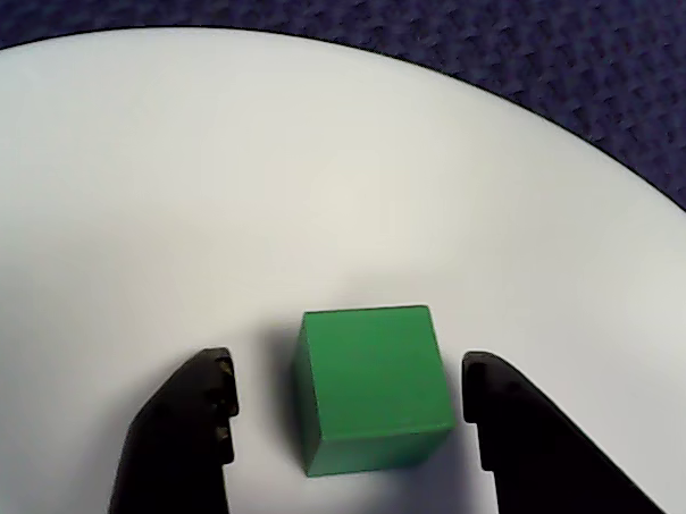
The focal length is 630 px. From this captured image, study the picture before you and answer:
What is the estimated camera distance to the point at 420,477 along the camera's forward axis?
0.11m

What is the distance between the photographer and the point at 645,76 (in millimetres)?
163

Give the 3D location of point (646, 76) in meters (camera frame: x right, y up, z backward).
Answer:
(0.091, 0.055, -0.163)

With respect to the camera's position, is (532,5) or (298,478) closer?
(298,478)

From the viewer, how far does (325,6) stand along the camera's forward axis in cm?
16.9

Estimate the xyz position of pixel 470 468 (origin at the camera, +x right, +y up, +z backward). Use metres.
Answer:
(0.024, -0.041, -0.113)

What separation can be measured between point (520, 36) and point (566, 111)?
0.03 meters

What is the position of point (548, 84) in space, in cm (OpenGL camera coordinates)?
(5.7, 4.9, -16.3)

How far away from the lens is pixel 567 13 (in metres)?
0.17

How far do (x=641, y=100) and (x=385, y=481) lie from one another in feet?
0.42

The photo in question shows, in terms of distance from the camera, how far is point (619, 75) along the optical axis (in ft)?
0.54

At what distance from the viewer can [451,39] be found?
0.550ft

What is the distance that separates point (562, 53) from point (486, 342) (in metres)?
0.09

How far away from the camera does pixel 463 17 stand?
170 millimetres

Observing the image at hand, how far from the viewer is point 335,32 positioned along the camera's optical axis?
16.7 cm

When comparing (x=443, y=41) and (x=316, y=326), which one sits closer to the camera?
(x=316, y=326)

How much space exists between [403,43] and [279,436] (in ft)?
0.37

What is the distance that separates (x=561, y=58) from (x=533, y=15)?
1.7 cm

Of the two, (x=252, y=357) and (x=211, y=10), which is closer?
(x=252, y=357)

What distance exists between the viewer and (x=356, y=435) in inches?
3.71

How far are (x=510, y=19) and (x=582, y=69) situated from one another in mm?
26
